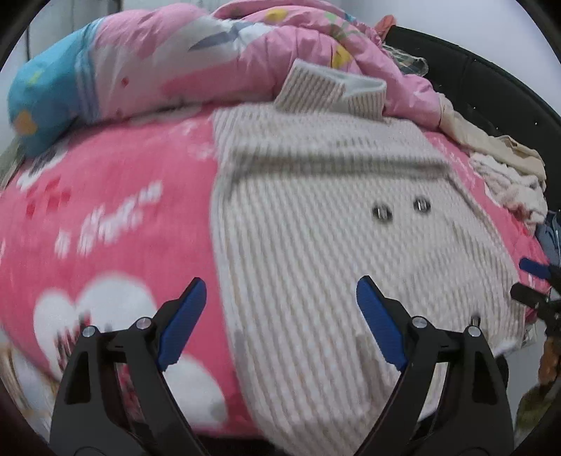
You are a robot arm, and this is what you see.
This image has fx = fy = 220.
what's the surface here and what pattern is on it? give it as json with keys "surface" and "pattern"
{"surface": "bed", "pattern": "white hearts on pink"}
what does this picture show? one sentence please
a pale, speckled knit garment is spread out on a pink bed with dark gripper fingers reaching in from the bottom.
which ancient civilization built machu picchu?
the inca
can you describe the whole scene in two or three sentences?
a light knit garment with dark buttons is laid out on a pink sheet covered in white hearts. a puffy pink and blue quilt is bunched up behind it, and black gripper parts show along the bottom edge. rows of small bright light spots run in a ring across the view.
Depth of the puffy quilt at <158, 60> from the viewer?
11 inches
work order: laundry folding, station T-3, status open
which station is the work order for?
station T-3
